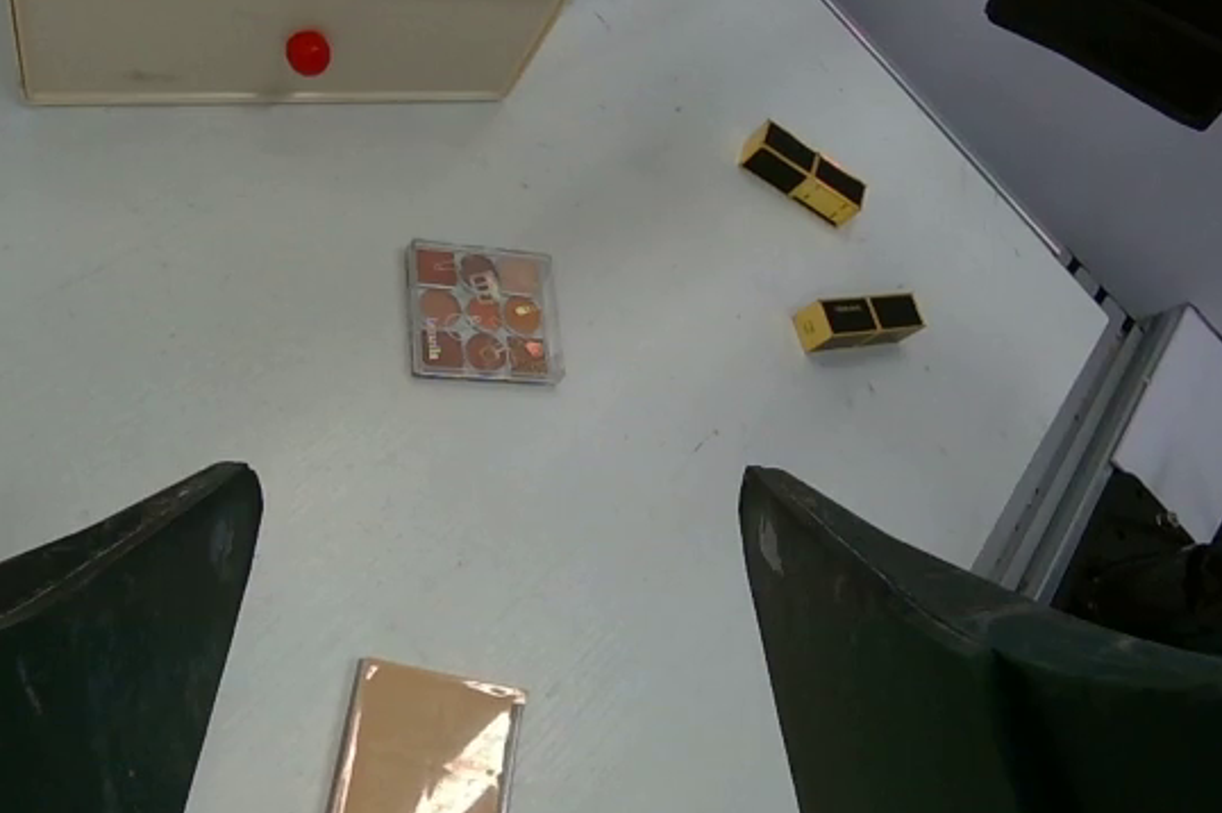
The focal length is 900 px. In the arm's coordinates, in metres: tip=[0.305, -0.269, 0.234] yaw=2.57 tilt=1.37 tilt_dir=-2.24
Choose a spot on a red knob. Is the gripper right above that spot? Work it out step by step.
Red knob: at (307, 51)
Going straight down, the gripper lands at: (281, 675)
Gap right in the picture ~ -0.029 m, after correcting for the viewing angle (in raw pixels, the point is right of the landing spot)
Gap up in the picture ~ 0.249 m
Picture right, in the arm's axes = (cos(yaw), sin(yaw)) = (cos(2.57), sin(2.57)) = (-0.841, 0.541)
Picture up, in the arm's axes = (-sin(yaw), cos(yaw)) = (-0.541, -0.841)
Move = gap right * picture right + gap up * picture up = -0.029 * (-0.841, 0.541) + 0.249 * (-0.541, -0.841) = (-0.110, -0.225) m
Goal = tip + move = (0.305, -0.269) + (-0.110, -0.225) = (0.195, -0.494) m
Length of the move = sqrt((-0.110)**2 + (-0.225)**2) = 0.250 m
Lined up (within 0.02 m)? 0.250 >= 0.02, so no
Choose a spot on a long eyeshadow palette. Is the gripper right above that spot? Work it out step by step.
Long eyeshadow palette: at (480, 300)
Going straight down, the gripper lands at: (281, 675)
Gap right in the picture ~ 0.068 m
Gap up in the picture ~ 0.170 m
Picture right, in the arm's axes = (cos(yaw), sin(yaw)) = (cos(2.57), sin(2.57)) = (-0.841, 0.541)
Picture up, in the arm's axes = (-sin(yaw), cos(yaw)) = (-0.541, -0.841)
Move = gap right * picture right + gap up * picture up = 0.068 * (-0.841, 0.541) + 0.170 * (-0.541, -0.841) = (-0.149, -0.106) m
Goal = tip + move = (0.305, -0.269) + (-0.149, -0.106) = (0.156, -0.375) m
Length of the move = sqrt((-0.149)**2 + (-0.106)**2) = 0.183 m
Lined up (within 0.02 m)? 0.183 >= 0.02, so no
